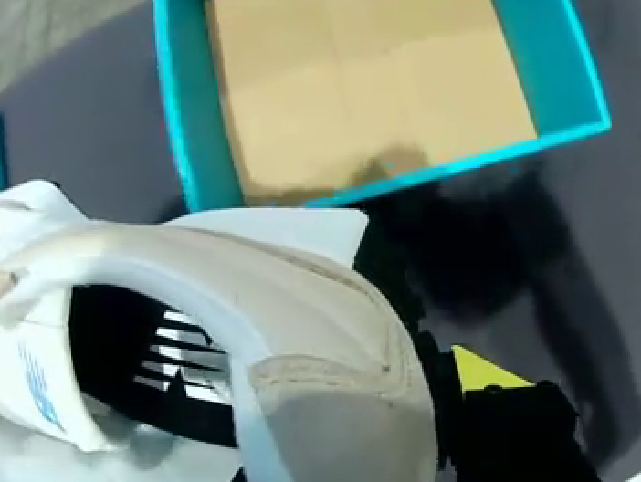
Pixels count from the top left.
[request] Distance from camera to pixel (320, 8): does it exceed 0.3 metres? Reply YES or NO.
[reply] YES
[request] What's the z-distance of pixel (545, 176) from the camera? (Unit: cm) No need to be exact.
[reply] 40 centimetres
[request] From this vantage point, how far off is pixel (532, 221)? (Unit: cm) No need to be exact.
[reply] 41 centimetres
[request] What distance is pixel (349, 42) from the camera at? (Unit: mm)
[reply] 399 millimetres
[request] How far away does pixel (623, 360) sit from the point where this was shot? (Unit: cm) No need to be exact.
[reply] 42 centimetres
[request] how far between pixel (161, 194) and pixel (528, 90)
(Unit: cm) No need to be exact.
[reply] 46 centimetres
